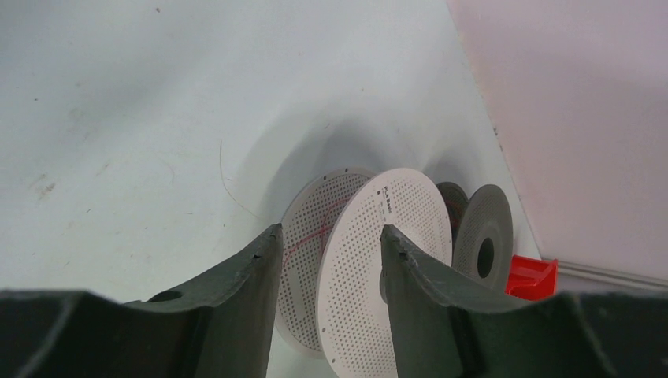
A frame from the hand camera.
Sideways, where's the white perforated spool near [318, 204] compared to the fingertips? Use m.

Roughly 0.015 m to the left.

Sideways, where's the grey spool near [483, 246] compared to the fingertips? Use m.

Roughly 0.205 m to the right.

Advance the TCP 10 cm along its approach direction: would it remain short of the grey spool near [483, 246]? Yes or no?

yes

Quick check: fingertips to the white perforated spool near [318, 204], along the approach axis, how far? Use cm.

11.6 cm forward.

